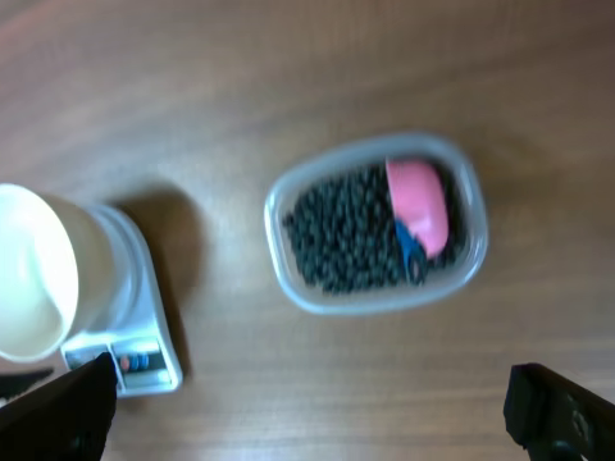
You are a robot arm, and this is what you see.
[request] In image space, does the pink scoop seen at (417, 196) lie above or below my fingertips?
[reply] The pink scoop seen at (417, 196) appears above the fingertips in the camera image.
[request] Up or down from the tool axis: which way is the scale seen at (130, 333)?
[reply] The gripper should go down.
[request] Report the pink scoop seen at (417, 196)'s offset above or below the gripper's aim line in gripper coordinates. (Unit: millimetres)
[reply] You'd move 24 mm down.
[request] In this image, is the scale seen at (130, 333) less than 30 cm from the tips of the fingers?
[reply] No
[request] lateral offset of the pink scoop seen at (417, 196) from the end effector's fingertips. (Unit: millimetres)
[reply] I'd say 65 mm right.
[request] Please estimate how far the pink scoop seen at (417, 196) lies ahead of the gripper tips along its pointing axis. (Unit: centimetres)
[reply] 19.0 cm ahead.
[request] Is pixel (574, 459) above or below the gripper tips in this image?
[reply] Pixel (574, 459) appears below the gripper tips in the image.
